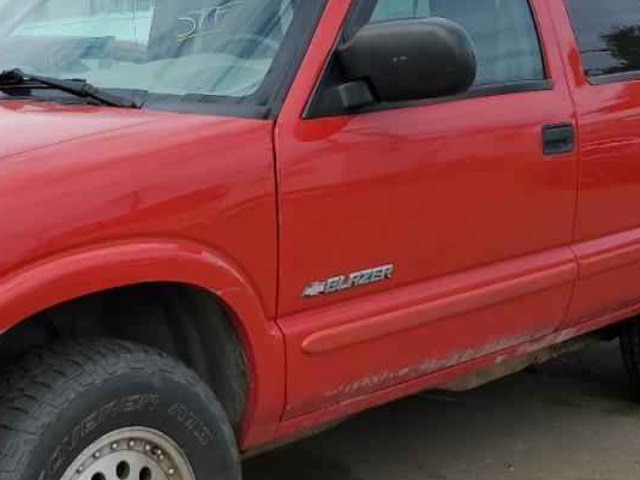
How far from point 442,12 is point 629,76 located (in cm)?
85

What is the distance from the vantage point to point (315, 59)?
9.69 ft

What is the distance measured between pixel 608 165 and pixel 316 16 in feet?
4.41

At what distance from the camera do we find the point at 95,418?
2.36 m

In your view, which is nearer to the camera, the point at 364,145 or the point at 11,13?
the point at 364,145

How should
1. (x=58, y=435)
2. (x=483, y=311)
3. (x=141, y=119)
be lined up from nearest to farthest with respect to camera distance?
1. (x=58, y=435)
2. (x=141, y=119)
3. (x=483, y=311)

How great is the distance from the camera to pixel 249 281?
274cm

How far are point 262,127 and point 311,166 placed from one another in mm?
162

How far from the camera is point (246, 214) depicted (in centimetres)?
272

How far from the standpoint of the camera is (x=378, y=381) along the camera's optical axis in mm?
3206

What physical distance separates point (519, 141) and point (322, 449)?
1.45 m

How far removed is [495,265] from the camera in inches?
139

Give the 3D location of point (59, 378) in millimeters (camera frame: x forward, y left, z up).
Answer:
(2344, 534, -285)

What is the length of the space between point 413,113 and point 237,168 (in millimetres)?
666

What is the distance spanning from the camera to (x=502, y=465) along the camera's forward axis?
13.7 feet

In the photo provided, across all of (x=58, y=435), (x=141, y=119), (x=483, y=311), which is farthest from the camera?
(x=483, y=311)

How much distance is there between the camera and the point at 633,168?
4.07m

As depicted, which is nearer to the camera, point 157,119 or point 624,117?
point 157,119

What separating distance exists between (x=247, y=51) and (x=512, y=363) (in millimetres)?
1467

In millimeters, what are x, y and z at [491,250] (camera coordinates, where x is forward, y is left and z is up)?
(3493, -492, -32)

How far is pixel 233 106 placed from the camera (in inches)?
113

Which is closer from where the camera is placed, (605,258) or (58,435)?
(58,435)

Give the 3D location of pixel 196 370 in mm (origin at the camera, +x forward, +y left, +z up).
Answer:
(2858, 305, -322)
